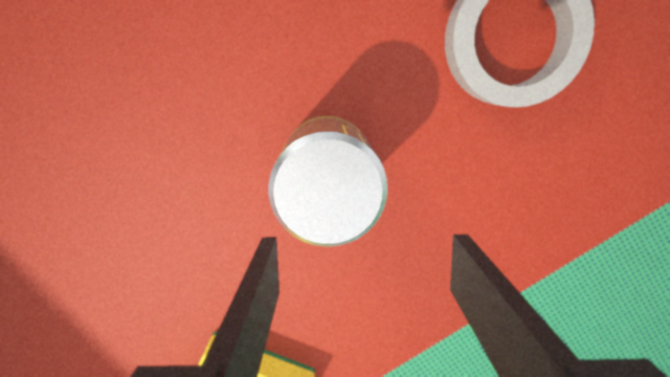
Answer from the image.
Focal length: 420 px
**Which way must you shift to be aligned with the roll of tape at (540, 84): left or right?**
right

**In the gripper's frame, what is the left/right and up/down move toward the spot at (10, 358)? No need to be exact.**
left by 33cm / down by 20cm

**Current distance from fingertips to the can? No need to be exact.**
11cm

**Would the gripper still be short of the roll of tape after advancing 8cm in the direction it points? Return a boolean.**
true

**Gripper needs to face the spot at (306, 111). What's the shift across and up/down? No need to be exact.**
left by 3cm / up by 4cm

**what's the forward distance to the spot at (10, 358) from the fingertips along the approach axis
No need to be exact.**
21cm

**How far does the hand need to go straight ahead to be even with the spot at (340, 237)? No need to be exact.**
11cm

